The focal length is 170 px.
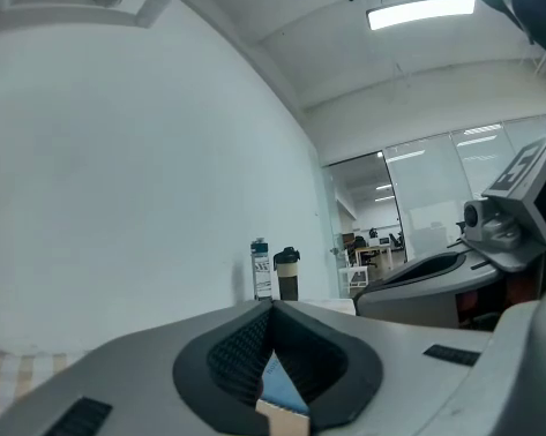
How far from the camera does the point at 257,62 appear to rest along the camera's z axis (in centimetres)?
171.1

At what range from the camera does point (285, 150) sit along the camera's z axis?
1.490 metres

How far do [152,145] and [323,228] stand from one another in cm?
193.0

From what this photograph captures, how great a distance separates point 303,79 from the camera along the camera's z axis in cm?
246.0

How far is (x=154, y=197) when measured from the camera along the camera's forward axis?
45.5 cm

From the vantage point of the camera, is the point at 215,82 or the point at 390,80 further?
the point at 390,80

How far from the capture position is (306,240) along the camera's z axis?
1479mm

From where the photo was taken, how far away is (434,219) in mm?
2133

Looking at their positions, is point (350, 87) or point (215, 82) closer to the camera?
point (215, 82)

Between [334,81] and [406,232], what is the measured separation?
9.450ft

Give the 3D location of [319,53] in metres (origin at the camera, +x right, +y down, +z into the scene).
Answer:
(0.695, -2.469, 1.945)

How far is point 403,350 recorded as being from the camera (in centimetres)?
4.5

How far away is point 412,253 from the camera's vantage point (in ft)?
7.458

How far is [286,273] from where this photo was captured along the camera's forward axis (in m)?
0.644

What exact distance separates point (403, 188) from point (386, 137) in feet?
3.010

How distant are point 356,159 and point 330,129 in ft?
2.484

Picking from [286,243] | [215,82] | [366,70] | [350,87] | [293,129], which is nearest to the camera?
[215,82]

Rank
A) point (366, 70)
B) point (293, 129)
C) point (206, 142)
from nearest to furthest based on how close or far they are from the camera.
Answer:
point (206, 142) < point (293, 129) < point (366, 70)

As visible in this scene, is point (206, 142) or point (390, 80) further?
point (390, 80)

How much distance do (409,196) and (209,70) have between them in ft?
9.915

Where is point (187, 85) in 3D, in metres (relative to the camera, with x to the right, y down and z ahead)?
(-0.381, -0.583, 0.606)

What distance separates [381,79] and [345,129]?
127.3 centimetres

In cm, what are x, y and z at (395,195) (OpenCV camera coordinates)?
(197.0, -34.9, 244.4)
